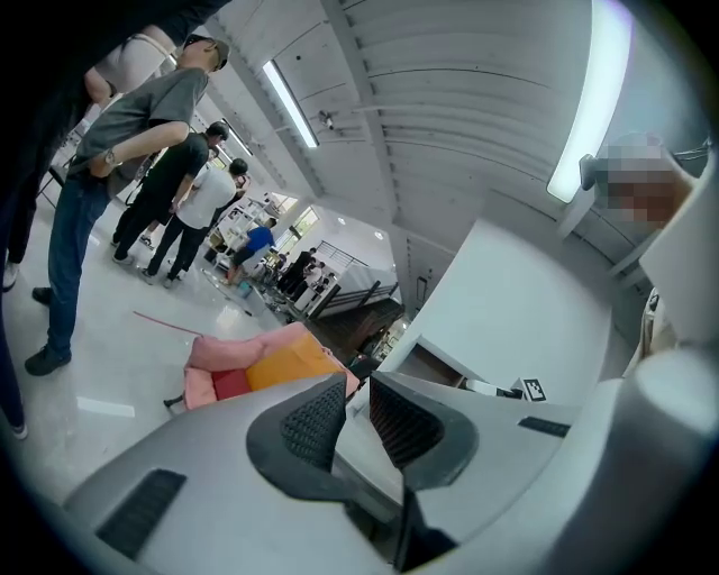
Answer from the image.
the spot at pixel column 262, row 298 minus the spot at pixel column 230, row 185 depth: 1.68 m
sensor-to-spot at pixel column 331, row 309 distance: 5.14 m
d(the spot at pixel column 342, row 231, the spot at pixel column 493, row 157): 4.96 m
the spot at pixel column 325, row 308 range from camera: 4.86 m
lens-to-spot at pixel column 263, row 365 distance: 0.85 m
spatial distance the spot at pixel column 331, row 309 to the spot at pixel column 263, row 365: 4.30 m
the spot at pixel column 342, row 231 depth (from camera): 5.58 m
the spot at pixel column 493, row 157 camera range: 1.02 m
